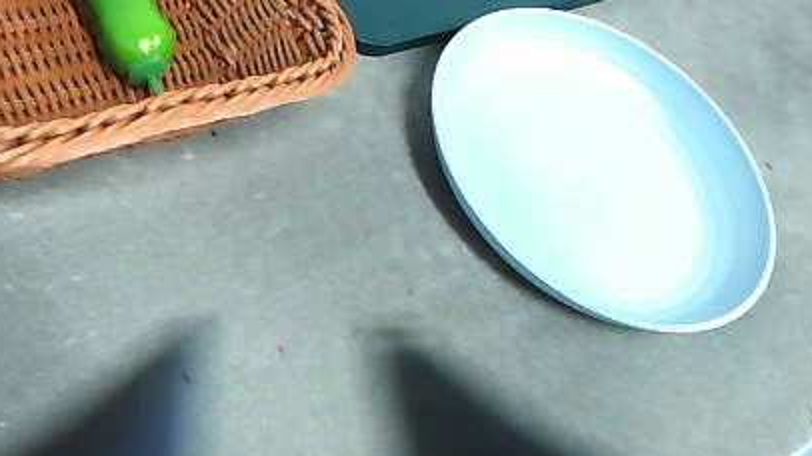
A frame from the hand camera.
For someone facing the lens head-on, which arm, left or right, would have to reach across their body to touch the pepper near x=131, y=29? left
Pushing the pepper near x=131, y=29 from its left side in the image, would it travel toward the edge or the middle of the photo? the middle
